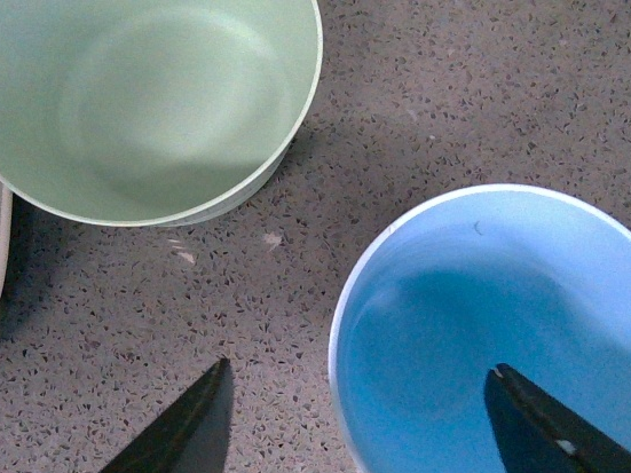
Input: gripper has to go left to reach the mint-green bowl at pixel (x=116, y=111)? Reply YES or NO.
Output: YES
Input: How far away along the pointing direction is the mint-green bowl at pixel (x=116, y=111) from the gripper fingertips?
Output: 120 millimeters
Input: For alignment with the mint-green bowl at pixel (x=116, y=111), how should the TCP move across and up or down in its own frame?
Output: 91 millimeters to the left, 36 millimeters up
